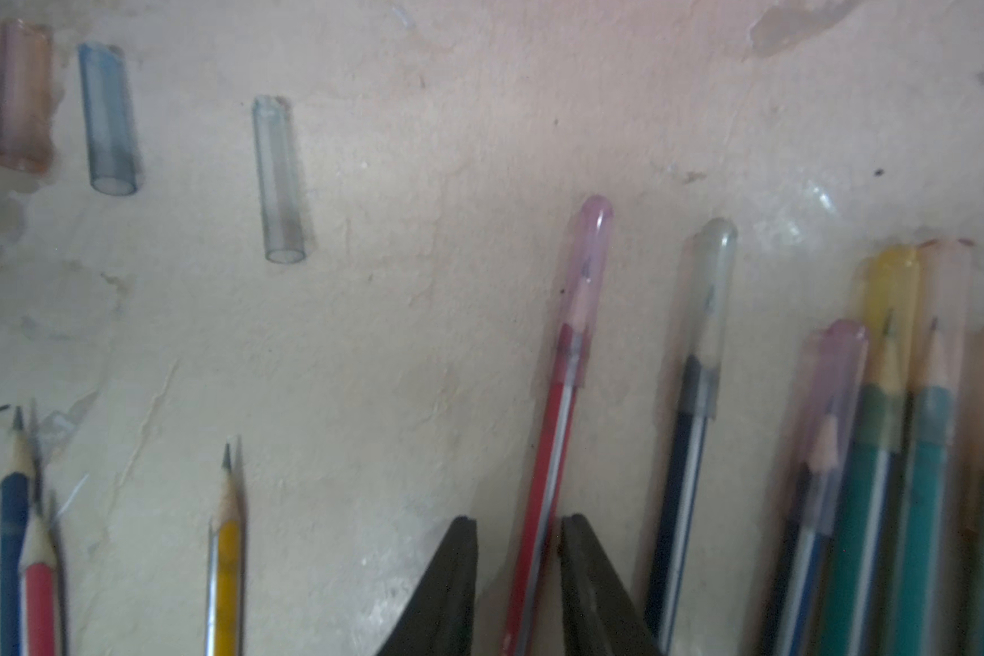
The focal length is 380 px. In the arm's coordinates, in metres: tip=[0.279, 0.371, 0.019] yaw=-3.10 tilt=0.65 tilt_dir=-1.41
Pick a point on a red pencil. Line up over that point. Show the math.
Red pencil: pixel (548, 461)
Spot straight below the gripper: (521, 544)
Offset right in the picture ~ 0.007 m
Offset up in the picture ~ 0.019 m
Picture right, in the arm's axes = (cos(yaw), sin(yaw)) = (cos(-3.10), sin(-3.10)) = (-0.999, -0.042)
Picture up, in the arm's axes = (-sin(yaw), cos(yaw)) = (0.042, -0.999)
Move = offset right * picture right + offset up * picture up = 0.007 * (-0.999, -0.042) + 0.019 * (0.042, -0.999) = (-0.006, -0.019) m
Target = tip + move = (0.279, 0.371) + (-0.006, -0.019) = (0.273, 0.352) m
Length of the move = sqrt((-0.006)**2 + (-0.019)**2) = 0.01992 m
Lined up before the move (within 0.02 m)? 0.01992 < 0.02, so yes
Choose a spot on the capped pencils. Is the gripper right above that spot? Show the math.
Capped pencils: pixel (924, 461)
Spot straight below the gripper: (521, 544)
Offset right in the picture ~ 0.095 m
Offset up in the picture ~ 0.021 m
Picture right, in the arm's axes = (cos(yaw), sin(yaw)) = (cos(-3.10), sin(-3.10)) = (-0.999, -0.042)
Picture up, in the arm's axes = (-sin(yaw), cos(yaw)) = (0.042, -0.999)
Move = offset right * picture right + offset up * picture up = 0.095 * (-0.999, -0.042) + 0.021 * (0.042, -0.999) = (-0.094, -0.025) m
Target = tip + move = (0.279, 0.371) + (-0.094, -0.025) = (0.185, 0.346) m
Length of the move = sqrt((-0.094)**2 + (-0.025)**2) = 0.097 m
Lined up (within 0.02 m)? 0.097 >= 0.02, so no
